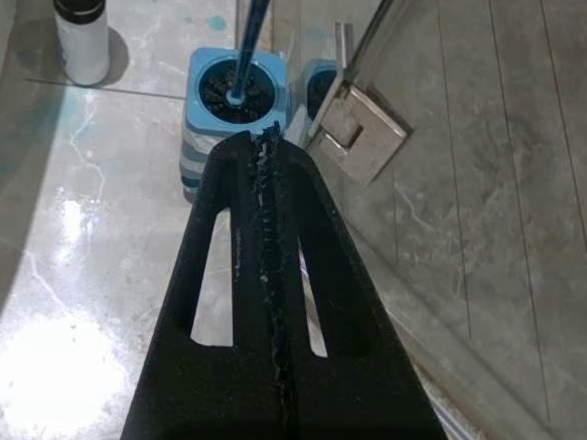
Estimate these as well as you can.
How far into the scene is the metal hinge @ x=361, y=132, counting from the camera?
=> From the lens, the metal hinge @ x=361, y=132 is about 507 millimetres away.
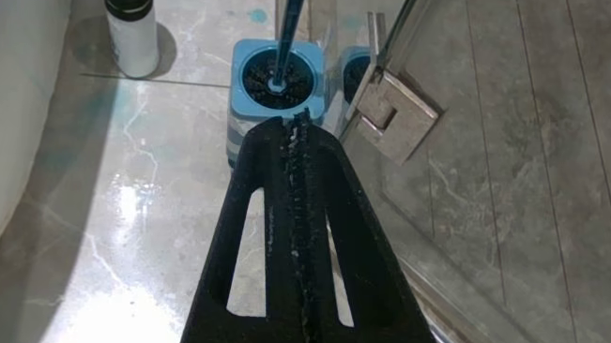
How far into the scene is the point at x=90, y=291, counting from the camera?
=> From the lens, the point at x=90, y=291 is about 695 millimetres away.
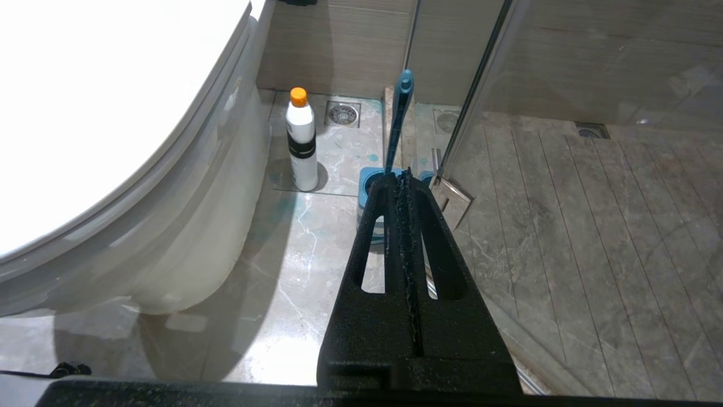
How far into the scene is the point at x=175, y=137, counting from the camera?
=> From the lens, the point at x=175, y=137 is about 402 millimetres away.
